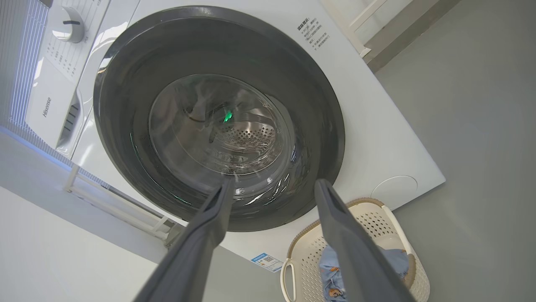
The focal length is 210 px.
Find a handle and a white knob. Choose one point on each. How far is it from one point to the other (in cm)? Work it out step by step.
Handle: pixel (408, 246), depth: about 32.6 cm
White knob: pixel (65, 22), depth: about 30.1 cm
Difference across the image: about 64.3 cm
Depth difference = 32.6 - 30.1 = 2.5 cm
Straight-line distance = sqrt(difference across the image^2 + depth difference^2) = sqrt(64.3^2 + 2.5^2) = 64.3 cm
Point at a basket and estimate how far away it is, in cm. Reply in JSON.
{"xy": [371, 212], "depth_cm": 47.4}
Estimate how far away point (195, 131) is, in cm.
45.4
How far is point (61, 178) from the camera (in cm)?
145.4
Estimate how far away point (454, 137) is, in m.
0.523
